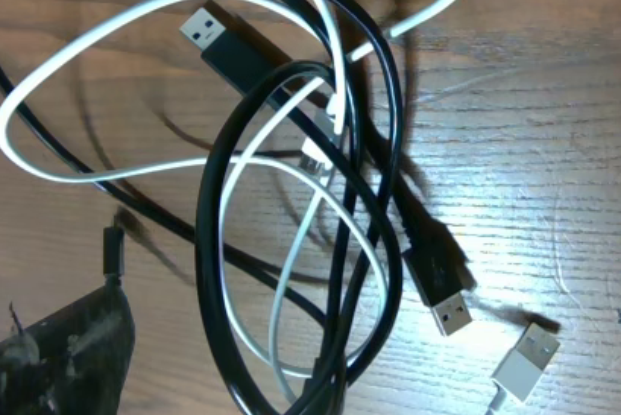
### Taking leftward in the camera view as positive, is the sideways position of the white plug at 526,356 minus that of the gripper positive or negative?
negative

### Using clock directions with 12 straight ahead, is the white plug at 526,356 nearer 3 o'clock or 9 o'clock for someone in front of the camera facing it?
9 o'clock

